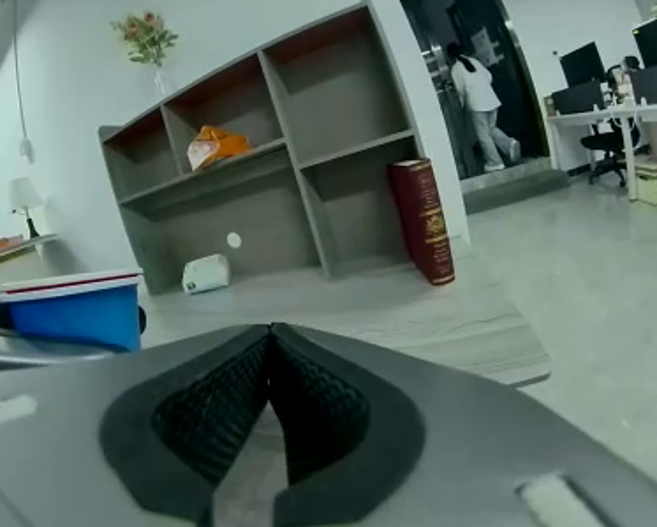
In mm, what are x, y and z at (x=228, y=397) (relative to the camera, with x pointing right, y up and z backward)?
(-29, -43, -79)

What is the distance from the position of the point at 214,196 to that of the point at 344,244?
0.420 m

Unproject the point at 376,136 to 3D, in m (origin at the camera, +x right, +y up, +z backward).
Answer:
(0.127, 0.305, -0.610)

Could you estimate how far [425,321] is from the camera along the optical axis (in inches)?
16.72

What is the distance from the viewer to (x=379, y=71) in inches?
21.36

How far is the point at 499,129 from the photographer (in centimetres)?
273.6

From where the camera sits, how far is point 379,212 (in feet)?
2.248

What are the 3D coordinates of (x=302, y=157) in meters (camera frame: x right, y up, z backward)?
(-0.057, 0.243, -0.581)

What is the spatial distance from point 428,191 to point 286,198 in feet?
1.308

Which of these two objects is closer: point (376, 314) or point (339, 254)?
point (376, 314)

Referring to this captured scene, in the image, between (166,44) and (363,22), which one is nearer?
(363,22)

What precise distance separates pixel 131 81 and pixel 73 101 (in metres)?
0.433

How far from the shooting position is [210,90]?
0.558 m

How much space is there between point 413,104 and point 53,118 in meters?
1.576

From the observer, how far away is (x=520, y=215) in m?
2.460

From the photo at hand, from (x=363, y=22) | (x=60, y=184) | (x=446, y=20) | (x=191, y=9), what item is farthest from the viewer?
(x=446, y=20)

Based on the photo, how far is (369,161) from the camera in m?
0.637

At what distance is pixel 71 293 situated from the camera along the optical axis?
0.076 meters

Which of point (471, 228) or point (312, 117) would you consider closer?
point (312, 117)

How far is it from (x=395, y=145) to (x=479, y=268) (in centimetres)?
33.7

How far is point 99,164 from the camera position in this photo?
30.62 inches

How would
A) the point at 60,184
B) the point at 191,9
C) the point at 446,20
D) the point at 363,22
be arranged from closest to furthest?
the point at 363,22
the point at 191,9
the point at 60,184
the point at 446,20

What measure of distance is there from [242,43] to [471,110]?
3110 millimetres
